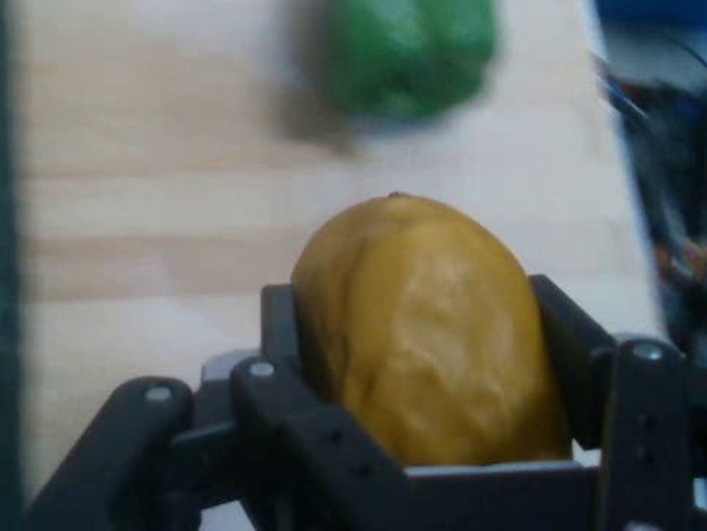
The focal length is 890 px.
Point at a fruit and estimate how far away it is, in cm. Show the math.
Location: (429, 333)
Edge pixels: (321, 365), (538, 311)
Size in the image = √((538 − 321)² + (365 − 311)²) = 224 px
Real size ≈ 4.1 cm
Distance = focal length × real size ÷ size in the image = 890 × 4.1 ÷ 224 = 16.3 cm
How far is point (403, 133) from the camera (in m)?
0.370
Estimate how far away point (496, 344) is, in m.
0.151
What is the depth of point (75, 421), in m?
0.319
